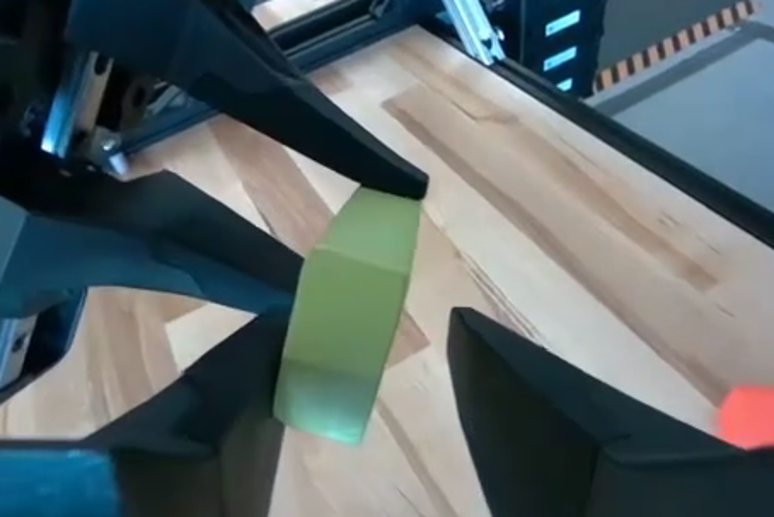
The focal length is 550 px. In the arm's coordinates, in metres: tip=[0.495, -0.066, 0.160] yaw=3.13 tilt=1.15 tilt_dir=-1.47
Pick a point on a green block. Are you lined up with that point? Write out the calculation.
Green block: pixel (355, 273)
Going straight down, the gripper lands at: (379, 334)
Error right in the image ≈ 0.000 m
Error up in the image ≈ -0.005 m (measured in the arm's xy plane; from this camera angle, the point appears above the landing spot)
Image right, in the arm's axes = (cos(yaw), sin(yaw)) = (cos(3.13), sin(3.13)) = (-1.000, 0.012)
Image up, in the arm's axes = (-sin(yaw), cos(yaw)) = (-0.012, -1.000)
Move = error right * image right + error up * image up = 0.000 * (-1.000, 0.012) + (-0.005) * (-0.012, -1.000) = (0.000, 0.005) m
New position = tip + move = (0.495, -0.066) + (0.000, 0.005) = (0.495, -0.061) m
Length of the move = sqrt(0.000^2 + 0.005^2) = 0.005 m
Lined up (within 0.02 m)? 0.005 < 0.02, so yes
